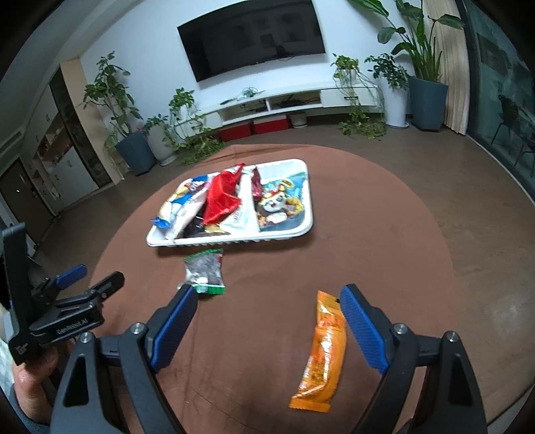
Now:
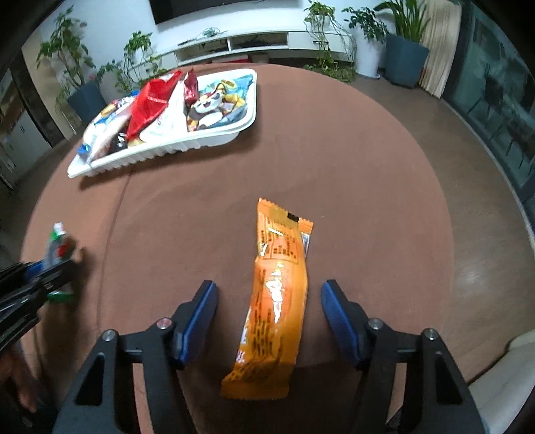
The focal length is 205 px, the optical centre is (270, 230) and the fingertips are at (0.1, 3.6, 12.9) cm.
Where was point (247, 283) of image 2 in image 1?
[308, 342]
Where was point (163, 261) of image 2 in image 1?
[250, 328]
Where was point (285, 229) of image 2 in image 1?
[334, 310]
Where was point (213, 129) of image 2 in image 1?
[281, 231]
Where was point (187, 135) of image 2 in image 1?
[261, 233]
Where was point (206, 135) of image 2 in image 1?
[277, 236]
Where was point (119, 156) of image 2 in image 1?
[203, 241]
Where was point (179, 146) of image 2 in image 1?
[254, 240]
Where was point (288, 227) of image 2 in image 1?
[336, 309]
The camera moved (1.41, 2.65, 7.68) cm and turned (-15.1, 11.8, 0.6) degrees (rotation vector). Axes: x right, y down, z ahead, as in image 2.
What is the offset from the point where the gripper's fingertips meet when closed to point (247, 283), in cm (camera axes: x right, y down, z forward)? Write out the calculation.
Same point in image 1: (308, 342)
Lens distortion: too large to triangulate
Depth ≈ 12.3 cm
Right of the camera = (x − centre x) × depth ÷ focal length = (247 − 270) × 12.3 ÷ 205 = -1.4 cm
Down from the camera = (y − centre y) × depth ÷ focal length = (283 − 230) × 12.3 ÷ 205 = 3.2 cm
Offset = (right, down, depth) − fingertips = (-1.4, 3.2, 12.3) − (0.1, 3.6, 12.9) = (-1.5, -0.4, -0.6) cm
Between the fingers? yes
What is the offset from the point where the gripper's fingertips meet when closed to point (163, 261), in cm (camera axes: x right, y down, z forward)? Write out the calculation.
Same point in image 1: (250, 328)
Lens distortion: too large to triangulate
Depth ≈ 13.4 cm
Right of the camera ≈ -7.8 cm
Down from the camera ≈ 2.3 cm
Offset = (right, down, depth) − fingertips = (-7.8, 2.3, 13.4) − (0.1, 3.6, 12.9) = (-7.9, -1.3, 0.5) cm
Between the fingers? no
